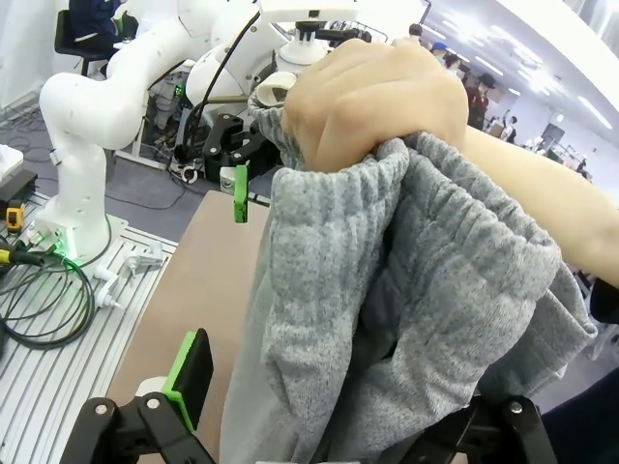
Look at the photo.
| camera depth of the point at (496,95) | 469cm |
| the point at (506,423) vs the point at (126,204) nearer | the point at (506,423) |
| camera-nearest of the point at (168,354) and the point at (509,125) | the point at (168,354) |
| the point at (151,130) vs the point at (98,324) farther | the point at (151,130) |
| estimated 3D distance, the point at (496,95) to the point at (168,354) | 582cm |
